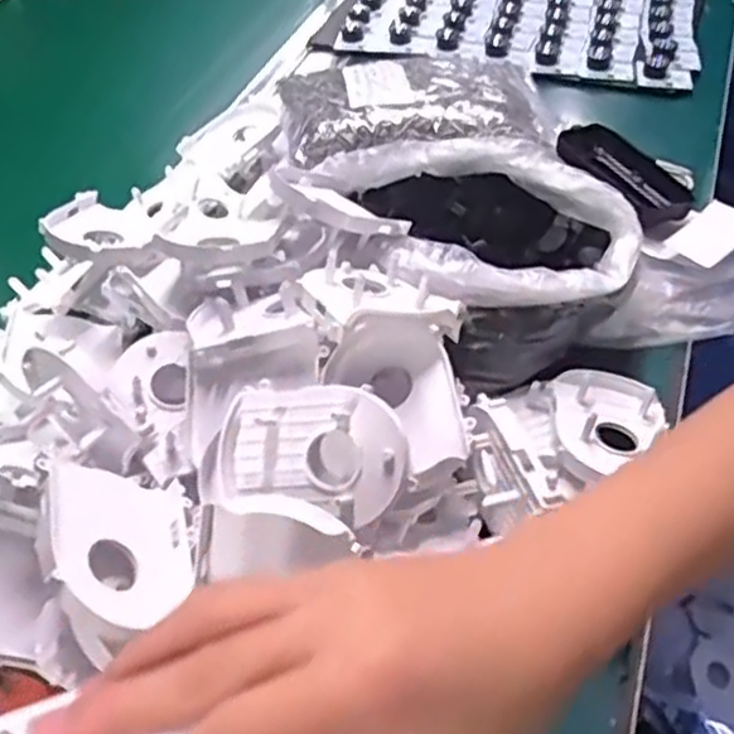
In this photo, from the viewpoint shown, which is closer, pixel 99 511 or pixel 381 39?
pixel 99 511

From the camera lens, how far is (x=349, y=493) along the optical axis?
370mm

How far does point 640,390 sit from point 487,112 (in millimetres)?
266

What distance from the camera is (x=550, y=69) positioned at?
715mm

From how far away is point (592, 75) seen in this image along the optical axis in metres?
0.708

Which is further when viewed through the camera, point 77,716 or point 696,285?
point 696,285

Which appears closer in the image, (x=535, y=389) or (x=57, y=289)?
(x=535, y=389)

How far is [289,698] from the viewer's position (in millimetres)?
205

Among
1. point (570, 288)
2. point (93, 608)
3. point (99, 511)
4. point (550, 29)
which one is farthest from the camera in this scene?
point (550, 29)

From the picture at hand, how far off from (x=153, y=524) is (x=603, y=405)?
0.813 ft

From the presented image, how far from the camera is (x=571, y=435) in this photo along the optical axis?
439mm

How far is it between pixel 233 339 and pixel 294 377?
0.036 meters

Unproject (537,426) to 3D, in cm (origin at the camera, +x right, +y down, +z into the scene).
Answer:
(9.7, 3.3, 46.6)

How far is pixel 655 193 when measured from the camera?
583mm

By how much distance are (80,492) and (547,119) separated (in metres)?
0.476

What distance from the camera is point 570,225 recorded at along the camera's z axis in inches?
20.58

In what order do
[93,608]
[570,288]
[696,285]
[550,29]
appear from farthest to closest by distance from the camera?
[550,29] → [696,285] → [570,288] → [93,608]

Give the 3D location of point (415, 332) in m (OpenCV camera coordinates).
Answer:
(0.025, -0.018, 0.413)

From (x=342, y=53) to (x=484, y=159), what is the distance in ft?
1.005

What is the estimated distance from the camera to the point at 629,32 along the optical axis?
74.4cm

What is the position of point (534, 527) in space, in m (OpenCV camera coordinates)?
(0.055, 0.052, 0.271)

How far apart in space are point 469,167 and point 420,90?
137 millimetres

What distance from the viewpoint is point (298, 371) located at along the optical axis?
41.5 centimetres
